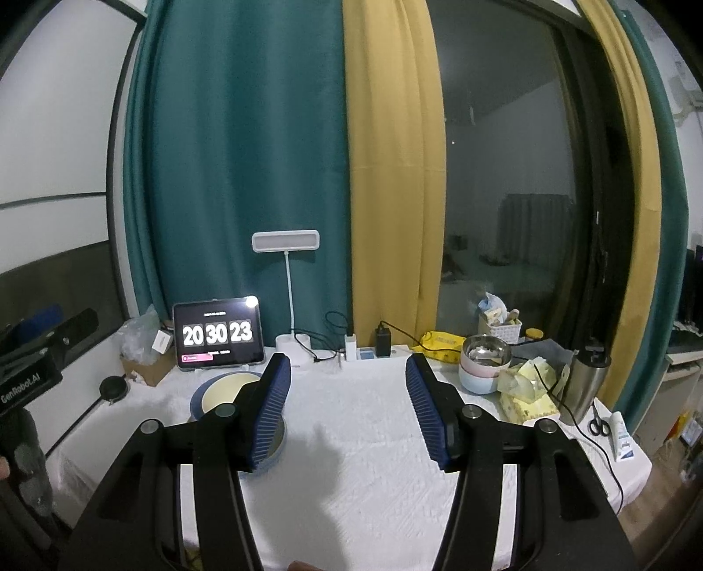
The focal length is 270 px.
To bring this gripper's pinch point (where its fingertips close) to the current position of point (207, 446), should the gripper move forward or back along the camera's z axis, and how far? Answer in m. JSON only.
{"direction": "back", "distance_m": 0.071}

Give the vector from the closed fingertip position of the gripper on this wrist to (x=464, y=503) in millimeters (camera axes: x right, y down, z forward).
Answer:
(25, 12, -87)

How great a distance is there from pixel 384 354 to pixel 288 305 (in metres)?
0.282

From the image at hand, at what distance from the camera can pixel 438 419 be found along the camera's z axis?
0.244 ft

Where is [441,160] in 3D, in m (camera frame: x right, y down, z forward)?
(0.216, -0.290, 0.550)

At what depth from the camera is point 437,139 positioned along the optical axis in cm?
52.8

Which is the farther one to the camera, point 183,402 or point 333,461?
point 183,402

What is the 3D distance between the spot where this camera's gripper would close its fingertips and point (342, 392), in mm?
496

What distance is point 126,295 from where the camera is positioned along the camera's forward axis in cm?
58.9

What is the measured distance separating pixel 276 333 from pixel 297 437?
13.65 inches

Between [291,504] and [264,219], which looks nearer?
[291,504]

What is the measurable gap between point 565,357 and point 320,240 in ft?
2.230

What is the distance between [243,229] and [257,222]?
4.8 centimetres

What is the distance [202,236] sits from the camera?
65.4 centimetres

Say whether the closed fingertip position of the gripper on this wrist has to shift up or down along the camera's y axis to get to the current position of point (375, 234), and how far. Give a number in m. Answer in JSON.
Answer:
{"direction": "up", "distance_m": 0.158}

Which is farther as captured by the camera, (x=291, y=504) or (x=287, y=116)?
(x=287, y=116)

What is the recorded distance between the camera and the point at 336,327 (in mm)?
756

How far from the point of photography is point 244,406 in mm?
81

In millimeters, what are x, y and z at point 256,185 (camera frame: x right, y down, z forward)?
(-231, -258, 624)

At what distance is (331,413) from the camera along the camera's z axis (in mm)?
514

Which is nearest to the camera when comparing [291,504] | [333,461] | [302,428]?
[291,504]

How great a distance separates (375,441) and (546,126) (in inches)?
49.41

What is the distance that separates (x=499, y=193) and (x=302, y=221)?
710 millimetres

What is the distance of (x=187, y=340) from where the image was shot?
621 mm

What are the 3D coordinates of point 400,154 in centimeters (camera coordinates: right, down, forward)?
(11.5, -28.9, 53.3)

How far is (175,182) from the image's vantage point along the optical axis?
0.585 meters

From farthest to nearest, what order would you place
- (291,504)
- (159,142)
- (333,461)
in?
(159,142), (333,461), (291,504)
